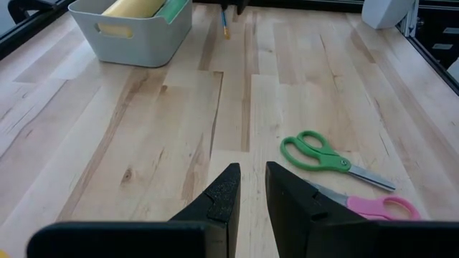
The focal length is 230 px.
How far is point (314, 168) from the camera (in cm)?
25.4
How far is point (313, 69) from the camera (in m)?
0.388
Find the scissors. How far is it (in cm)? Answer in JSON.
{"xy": [333, 162], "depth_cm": 25.7}
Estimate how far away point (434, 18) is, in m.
0.548
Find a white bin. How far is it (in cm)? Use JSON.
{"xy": [383, 11], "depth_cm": 46.7}
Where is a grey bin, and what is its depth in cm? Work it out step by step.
Position in the image: (147, 50)
Edges: (83, 33), (186, 33)
Size in pixels = 186 - 83 = 103 px
Real size ≈ 16.6 cm
Depth = focal length × real size / size in pixels = 230 × 16.6 / 103 = 37.1 cm
